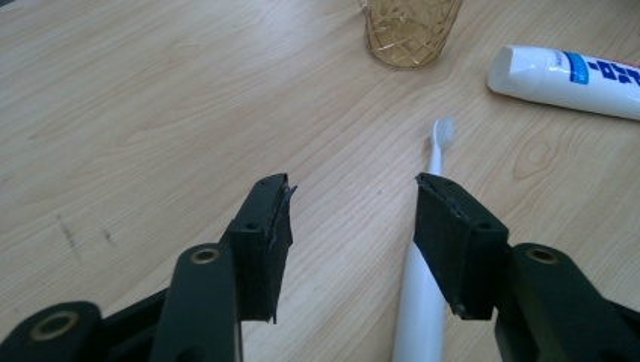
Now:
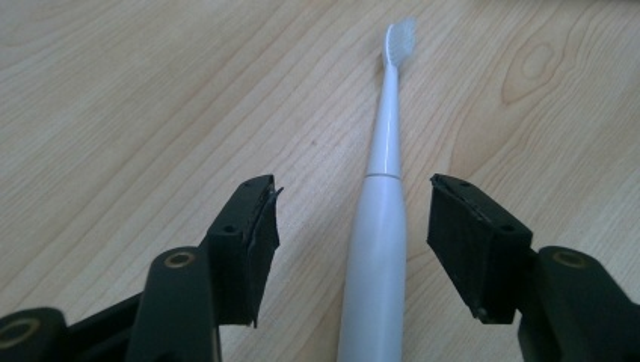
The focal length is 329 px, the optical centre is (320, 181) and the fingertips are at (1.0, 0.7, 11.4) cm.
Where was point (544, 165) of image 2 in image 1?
[545, 224]
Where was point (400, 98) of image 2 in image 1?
[442, 167]
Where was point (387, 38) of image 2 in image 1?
[434, 128]
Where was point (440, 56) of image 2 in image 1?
[469, 143]
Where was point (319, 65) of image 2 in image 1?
[384, 141]
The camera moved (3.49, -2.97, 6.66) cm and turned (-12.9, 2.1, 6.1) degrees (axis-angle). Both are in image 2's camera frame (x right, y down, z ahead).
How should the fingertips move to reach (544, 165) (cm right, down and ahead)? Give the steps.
Same point in image 1: (545, 224)
Lens distortion: small
Without the rotation = (545, 224) rotated by (12.9, -2.1, -6.1) degrees = (528, 126)
Parallax in y = 126 - 165 = -39 px
Pixels from centre = 126 - 181 = -55 px
Depth = (focal length * move down - pixels from centre * move ahead) / parallax = (329 * (-2.97) - (-55) * 6.66) / (-39) = (-977.13 - (-366.3)) / (-39) = -610.83 / (-39) = 15.7 cm
Right of the camera = (x - centre x) * depth / focal length = (544 - 320) * 15.7 / 329 = 10.7 cm
Down from the camera = (y - centre y) * depth / focal length = (165 - 181) * 15.7 / 329 = -0.8 cm
Offset = (right, down, depth) - fingertips = (10.7, -0.8, 15.7) - (1.0, 0.7, 11.4) = (9.7, -1.5, 4.3) cm
Between the fingers? no
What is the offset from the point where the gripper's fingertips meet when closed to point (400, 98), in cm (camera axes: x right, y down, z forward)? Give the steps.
Same point in image 1: (442, 167)
Lens distortion: small
Without the rotation = (442, 167) rotated by (12.9, -2.1, -6.1) degrees = (427, 79)
Parallax in x = 427 - 400 = 27 px
Pixels from centre = 427 - 320 = 107 px
Depth = (focal length * move right - pixels from centre * move ahead) / parallax = (329 * 3.49 - 107 * 6.66) / 27 = (1148.21 - 712.62) / 27 = 435.59 / 27 = 16.1 cm
Right of the camera = (x - centre x) * depth / focal length = (400 - 320) * 16.1 / 329 = 3.9 cm
Down from the camera = (y - centre y) * depth / focal length = (98 - 181) * 16.1 / 329 = -4.1 cm
Offset = (right, down, depth) - fingertips = (3.9, -4.1, 16.1) - (1.0, 0.7, 11.4) = (2.9, -4.8, 4.7) cm
Between the fingers? no
